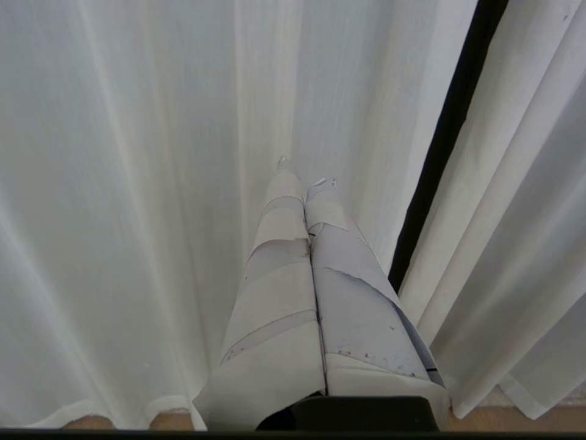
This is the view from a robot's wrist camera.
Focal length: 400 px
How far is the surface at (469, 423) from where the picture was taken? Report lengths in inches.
42.1 inches
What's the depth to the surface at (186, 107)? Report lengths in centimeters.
53.7 centimeters
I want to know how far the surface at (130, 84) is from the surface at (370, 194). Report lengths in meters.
0.388 meters
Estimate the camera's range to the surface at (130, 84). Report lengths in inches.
19.9 inches
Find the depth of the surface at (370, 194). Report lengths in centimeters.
64.4 centimeters
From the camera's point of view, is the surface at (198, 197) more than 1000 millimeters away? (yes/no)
no
